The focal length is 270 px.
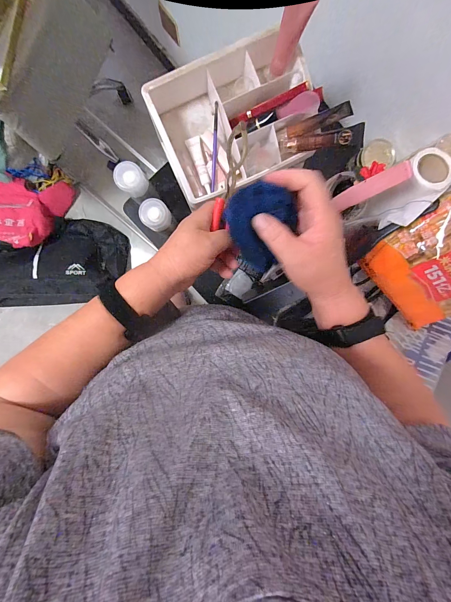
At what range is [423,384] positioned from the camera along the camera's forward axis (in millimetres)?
588

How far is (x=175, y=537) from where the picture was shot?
4.89 inches

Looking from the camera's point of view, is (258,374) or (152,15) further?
(152,15)

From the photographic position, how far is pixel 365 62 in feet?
1.72

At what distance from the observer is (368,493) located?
0.472 ft

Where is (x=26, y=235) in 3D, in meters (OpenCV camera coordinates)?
(-0.839, -0.275, 1.123)

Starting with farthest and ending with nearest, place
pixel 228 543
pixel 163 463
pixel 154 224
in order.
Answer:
pixel 154 224 → pixel 163 463 → pixel 228 543

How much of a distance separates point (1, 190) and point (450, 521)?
156.4 centimetres

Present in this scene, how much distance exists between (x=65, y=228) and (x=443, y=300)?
1373mm

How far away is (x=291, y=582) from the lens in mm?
100

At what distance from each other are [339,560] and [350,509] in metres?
0.02

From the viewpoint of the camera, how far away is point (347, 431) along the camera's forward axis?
0.18 m

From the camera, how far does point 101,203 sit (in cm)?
126.5

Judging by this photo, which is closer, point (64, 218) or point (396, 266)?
point (396, 266)

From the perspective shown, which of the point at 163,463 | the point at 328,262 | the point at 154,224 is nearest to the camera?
the point at 163,463

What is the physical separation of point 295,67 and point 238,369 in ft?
1.44

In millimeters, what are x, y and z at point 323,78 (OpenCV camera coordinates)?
(209, -473, 568)

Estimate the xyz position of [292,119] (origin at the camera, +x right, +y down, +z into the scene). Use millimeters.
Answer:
(102, -276, 406)

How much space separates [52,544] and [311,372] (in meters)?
0.18

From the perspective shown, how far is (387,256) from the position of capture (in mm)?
504

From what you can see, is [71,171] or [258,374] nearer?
[258,374]

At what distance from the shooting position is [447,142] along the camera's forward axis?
422 millimetres

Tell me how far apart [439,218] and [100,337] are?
0.55 meters
